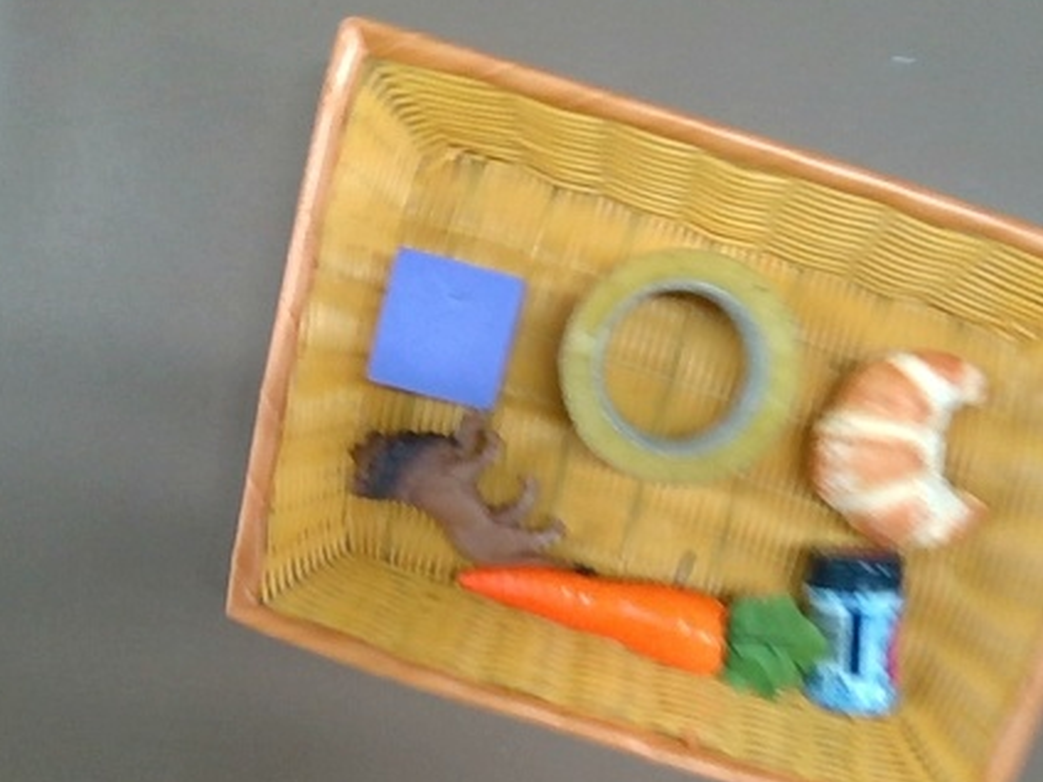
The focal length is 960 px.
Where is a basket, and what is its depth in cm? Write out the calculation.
Pixel: (456, 151)
Edge pixels: (590, 738), (772, 142)
Span in the image = √((772 − 590)² + (738 − 142)²) = 623 px
Actual span ≈ 28.5 cm
Distance = focal length × actual span ÷ span in the image = 960 × 28.5 ÷ 623 = 43.9 cm
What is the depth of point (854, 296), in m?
0.480
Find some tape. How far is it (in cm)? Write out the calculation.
Pixel: (707, 456)
Edge pixels: (559, 366), (798, 366)
Span in the image = 798 − 559 = 239 px
Actual span ≈ 11.5 cm
Distance = focal length × actual span ÷ span in the image = 960 × 11.5 ÷ 239 = 46.2 cm
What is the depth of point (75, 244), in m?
0.494
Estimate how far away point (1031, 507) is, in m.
0.467
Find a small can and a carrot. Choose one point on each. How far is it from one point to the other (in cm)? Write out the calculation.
Small can: at (854, 586), depth ≈ 47.0 cm
Carrot: at (667, 623), depth ≈ 48.6 cm
Difference across the image ≈ 9.3 cm
Depth difference = 48.6 − 47.0 = 1.6 cm
Total distance = √(difference across the image² + depth difference²) = √(9.3² + 1.6²) = 9.4 cm
